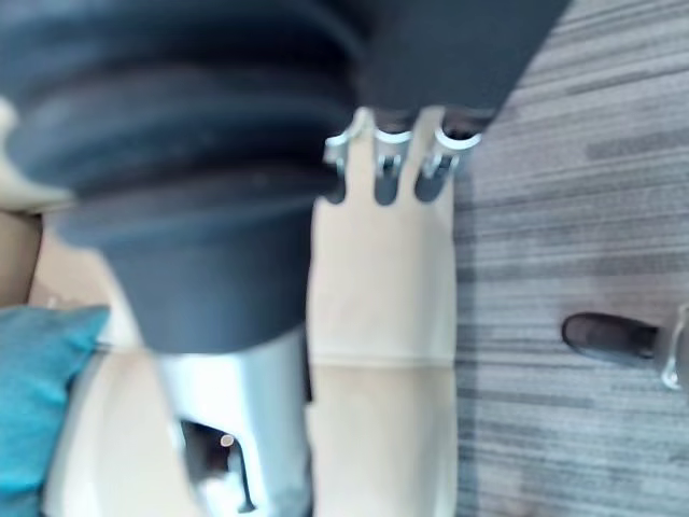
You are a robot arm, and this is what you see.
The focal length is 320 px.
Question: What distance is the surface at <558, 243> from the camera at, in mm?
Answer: About 538 mm.

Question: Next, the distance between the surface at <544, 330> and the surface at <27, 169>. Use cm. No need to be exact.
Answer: About 62 cm.

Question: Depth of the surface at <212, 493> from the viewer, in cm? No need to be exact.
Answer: About 6 cm.

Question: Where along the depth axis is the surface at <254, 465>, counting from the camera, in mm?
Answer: About 62 mm.

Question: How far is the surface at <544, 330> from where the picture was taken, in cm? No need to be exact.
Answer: About 52 cm.

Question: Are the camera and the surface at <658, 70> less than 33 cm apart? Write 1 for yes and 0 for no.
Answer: 0

